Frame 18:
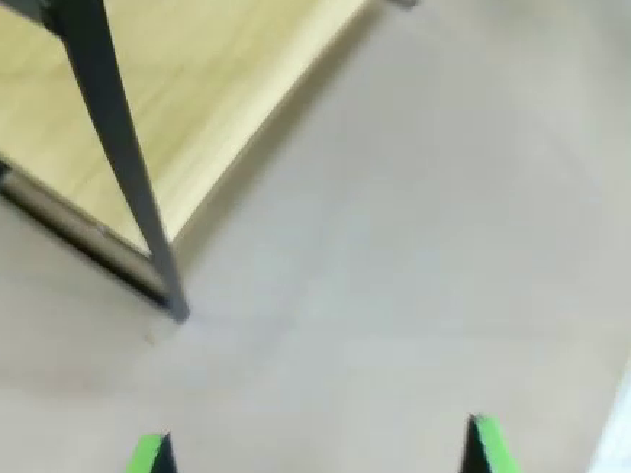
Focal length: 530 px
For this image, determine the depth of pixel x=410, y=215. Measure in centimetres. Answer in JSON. {"value_cm": 46.4}
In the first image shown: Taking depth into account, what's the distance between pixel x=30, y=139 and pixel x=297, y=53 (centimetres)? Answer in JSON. {"value_cm": 16.1}
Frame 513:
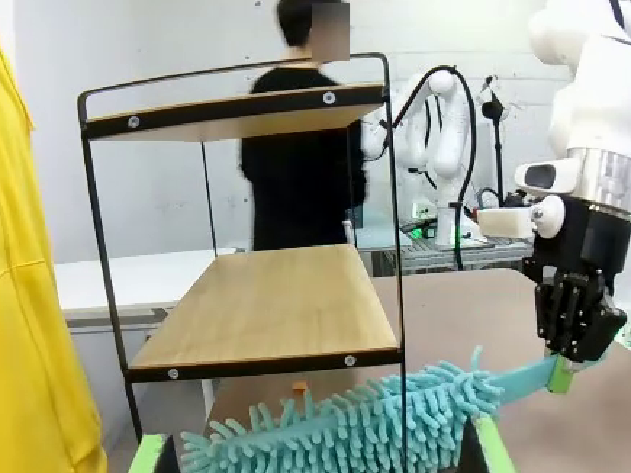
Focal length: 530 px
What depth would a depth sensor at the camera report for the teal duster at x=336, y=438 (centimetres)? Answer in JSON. {"value_cm": 41.9}
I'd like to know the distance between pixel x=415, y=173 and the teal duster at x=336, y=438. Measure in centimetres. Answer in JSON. {"value_cm": 264.4}
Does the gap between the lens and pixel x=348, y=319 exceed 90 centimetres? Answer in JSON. {"value": false}
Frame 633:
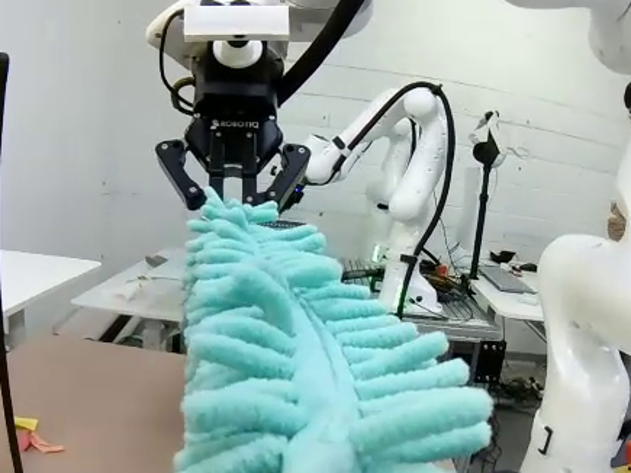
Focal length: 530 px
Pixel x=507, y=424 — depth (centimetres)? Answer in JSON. {"value_cm": 248.9}
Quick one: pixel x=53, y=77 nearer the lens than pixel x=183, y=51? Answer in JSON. {"value": false}
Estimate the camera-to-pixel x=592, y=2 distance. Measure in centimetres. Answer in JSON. {"value_cm": 48.6}
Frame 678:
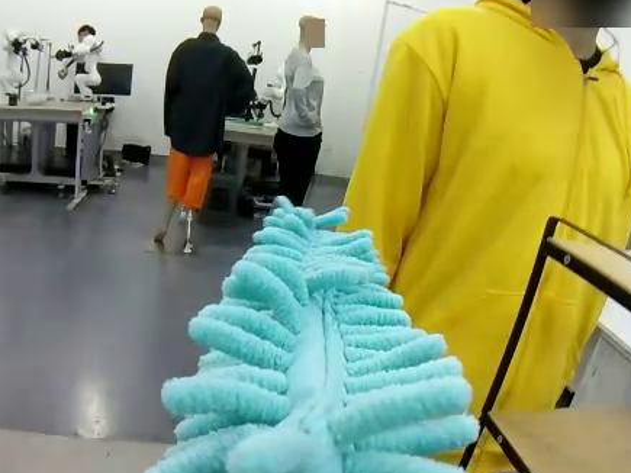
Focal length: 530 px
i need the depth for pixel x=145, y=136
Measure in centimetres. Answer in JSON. {"value_cm": 599.3}
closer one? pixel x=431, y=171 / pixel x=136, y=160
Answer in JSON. {"value": "pixel x=431, y=171"}
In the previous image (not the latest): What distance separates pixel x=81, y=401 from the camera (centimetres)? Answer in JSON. {"value_cm": 55.5}
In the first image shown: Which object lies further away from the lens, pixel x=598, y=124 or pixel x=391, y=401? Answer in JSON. {"value": "pixel x=598, y=124"}
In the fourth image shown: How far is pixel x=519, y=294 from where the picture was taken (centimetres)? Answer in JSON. {"value_cm": 65.2}
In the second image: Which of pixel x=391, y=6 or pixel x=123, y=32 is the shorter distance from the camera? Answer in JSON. {"value": "pixel x=123, y=32"}
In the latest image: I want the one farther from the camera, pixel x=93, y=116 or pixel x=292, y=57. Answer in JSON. {"value": "pixel x=93, y=116"}
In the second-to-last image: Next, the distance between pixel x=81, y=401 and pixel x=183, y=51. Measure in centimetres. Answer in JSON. {"value_cm": 40.9}
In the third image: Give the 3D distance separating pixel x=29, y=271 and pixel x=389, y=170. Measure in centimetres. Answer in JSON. {"value_cm": 169.4}
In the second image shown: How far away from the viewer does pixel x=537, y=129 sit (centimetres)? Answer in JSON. {"value_cm": 374.0}
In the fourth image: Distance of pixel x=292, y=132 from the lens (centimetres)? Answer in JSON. {"value_cm": 330.7}
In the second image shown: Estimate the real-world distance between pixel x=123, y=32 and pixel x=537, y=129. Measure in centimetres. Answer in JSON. {"value_cm": 302.1}
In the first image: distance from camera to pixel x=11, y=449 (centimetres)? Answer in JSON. {"value_cm": 33.7}
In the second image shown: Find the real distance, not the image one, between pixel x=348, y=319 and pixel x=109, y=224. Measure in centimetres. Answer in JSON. {"value_cm": 247.5}
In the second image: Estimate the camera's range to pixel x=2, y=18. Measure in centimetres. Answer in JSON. {"value_cm": 162.1}
